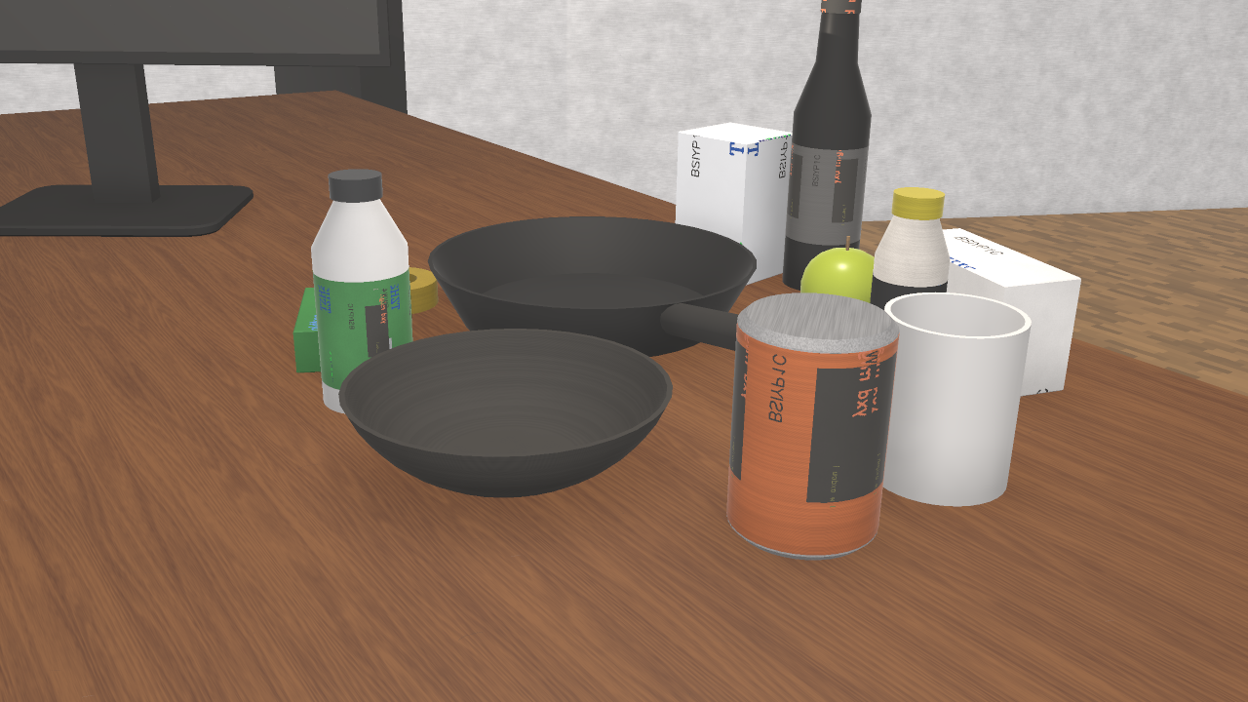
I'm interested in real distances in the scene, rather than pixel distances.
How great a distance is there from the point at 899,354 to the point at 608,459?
15.6cm

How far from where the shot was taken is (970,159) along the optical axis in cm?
396.8

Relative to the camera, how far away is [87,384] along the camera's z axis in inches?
28.46

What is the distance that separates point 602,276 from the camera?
0.942 metres

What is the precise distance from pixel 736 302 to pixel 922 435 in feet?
1.079

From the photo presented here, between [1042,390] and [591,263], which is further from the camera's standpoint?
[591,263]

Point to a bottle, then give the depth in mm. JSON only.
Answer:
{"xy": [828, 146], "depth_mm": 881}

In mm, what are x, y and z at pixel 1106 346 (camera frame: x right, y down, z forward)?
(1187, -11, 2843)

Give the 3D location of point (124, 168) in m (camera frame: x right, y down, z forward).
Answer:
(-0.480, -0.176, 1.110)

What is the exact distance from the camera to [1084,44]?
3.903 m

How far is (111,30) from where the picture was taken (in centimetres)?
105.6

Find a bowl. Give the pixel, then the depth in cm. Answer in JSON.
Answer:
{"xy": [506, 408], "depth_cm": 67.8}

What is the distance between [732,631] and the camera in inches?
19.13

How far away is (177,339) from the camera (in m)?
0.800

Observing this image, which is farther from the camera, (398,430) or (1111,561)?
(398,430)

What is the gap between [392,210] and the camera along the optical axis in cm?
115.3

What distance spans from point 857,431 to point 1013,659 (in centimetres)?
11.4

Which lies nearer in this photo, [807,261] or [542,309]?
[542,309]

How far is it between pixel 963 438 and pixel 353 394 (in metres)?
0.317
